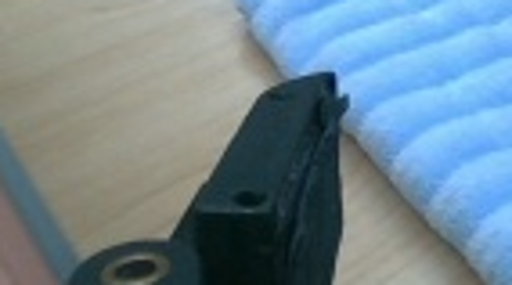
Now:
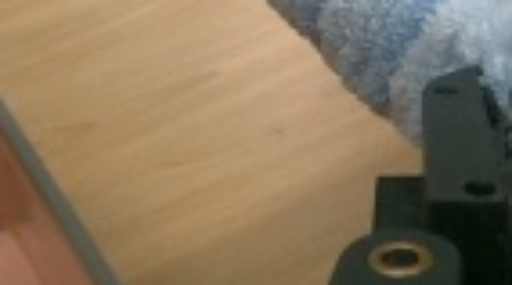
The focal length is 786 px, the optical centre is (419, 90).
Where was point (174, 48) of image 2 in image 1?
out of view
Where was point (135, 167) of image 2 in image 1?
[56, 12]
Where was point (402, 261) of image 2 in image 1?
on the gripper
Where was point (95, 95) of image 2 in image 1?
out of view
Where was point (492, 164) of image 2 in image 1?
on the gripper
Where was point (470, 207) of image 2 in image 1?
on the gripper
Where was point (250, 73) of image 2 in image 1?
out of view
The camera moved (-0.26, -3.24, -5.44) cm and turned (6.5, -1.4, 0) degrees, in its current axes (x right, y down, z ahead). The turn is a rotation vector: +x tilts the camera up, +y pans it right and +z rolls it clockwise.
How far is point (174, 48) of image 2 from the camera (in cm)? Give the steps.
Same point in image 1: out of view, so can't triangulate
Depth by eye ~ 44.8 cm
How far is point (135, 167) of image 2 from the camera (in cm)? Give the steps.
Same point in image 1: (56, 12)
Lens distortion: small
Without the rotation = (56, 12) rotated by (-6.5, 1.4, 0) degrees = (81, 102)
Parallax in y = 102 - 167 = -65 px
Pixels from centre = 102 - 90 = 12 px
Depth = (focal length * move down - pixels from centre * move ahead) / parallax = (786 * (-3.24) - 12 * (-5.44)) / (-65) = (-2546.64 - (-65.28)) / (-65) = -2481.36 / (-65) = 38.2 cm
